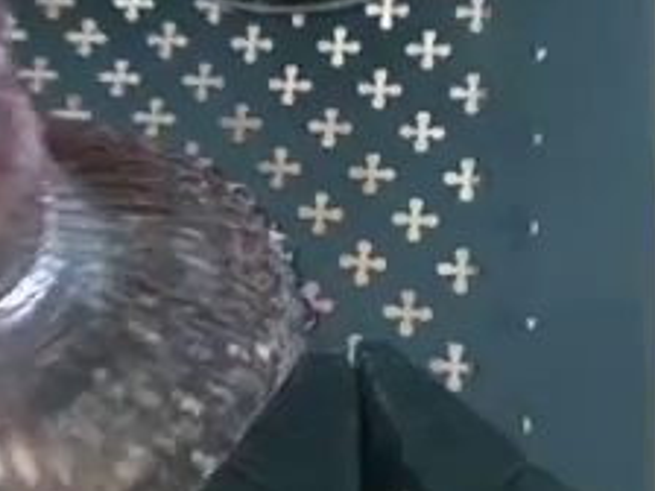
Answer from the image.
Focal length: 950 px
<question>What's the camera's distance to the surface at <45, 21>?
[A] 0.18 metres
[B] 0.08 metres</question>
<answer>[A] 0.18 metres</answer>
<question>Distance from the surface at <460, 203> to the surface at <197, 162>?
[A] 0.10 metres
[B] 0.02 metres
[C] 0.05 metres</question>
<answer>[C] 0.05 metres</answer>
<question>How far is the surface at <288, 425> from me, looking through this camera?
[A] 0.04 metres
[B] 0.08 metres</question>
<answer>[B] 0.08 metres</answer>
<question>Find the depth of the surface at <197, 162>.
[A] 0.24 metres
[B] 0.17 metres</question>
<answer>[B] 0.17 metres</answer>
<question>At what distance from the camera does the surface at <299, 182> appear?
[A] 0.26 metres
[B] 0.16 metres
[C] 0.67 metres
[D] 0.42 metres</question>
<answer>[B] 0.16 metres</answer>
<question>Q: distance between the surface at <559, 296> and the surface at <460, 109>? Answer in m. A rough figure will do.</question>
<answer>0.04 metres</answer>
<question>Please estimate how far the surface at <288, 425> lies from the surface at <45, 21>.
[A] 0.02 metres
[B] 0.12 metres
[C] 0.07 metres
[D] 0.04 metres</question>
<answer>[B] 0.12 metres</answer>
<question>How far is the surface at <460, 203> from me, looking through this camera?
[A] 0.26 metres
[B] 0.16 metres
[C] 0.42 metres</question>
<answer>[B] 0.16 metres</answer>
